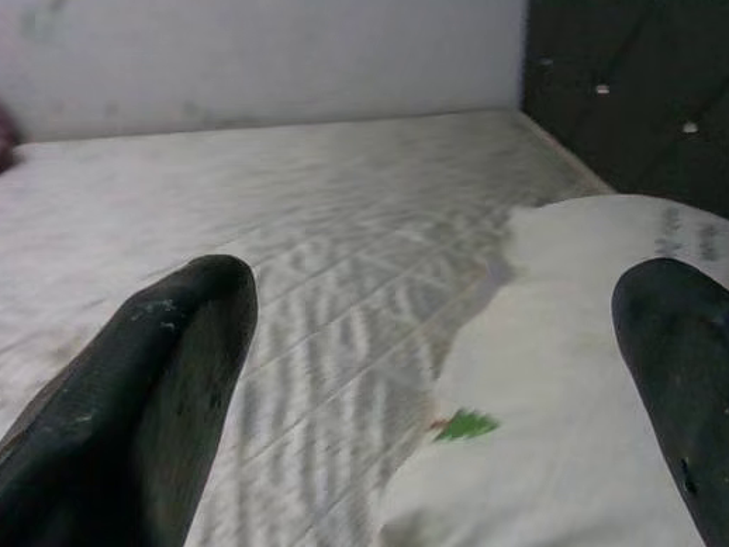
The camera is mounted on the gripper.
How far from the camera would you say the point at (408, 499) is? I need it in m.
0.393 meters, roughly.
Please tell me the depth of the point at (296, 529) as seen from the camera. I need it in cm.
Estimated at 49.9 centimeters.
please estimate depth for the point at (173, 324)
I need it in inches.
It's roughly 2.9 inches from the lens.
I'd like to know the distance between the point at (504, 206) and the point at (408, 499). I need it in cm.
About 67.6 centimeters.
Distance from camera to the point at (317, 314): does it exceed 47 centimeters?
Yes
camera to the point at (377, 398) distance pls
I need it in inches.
24.4 inches, roughly.
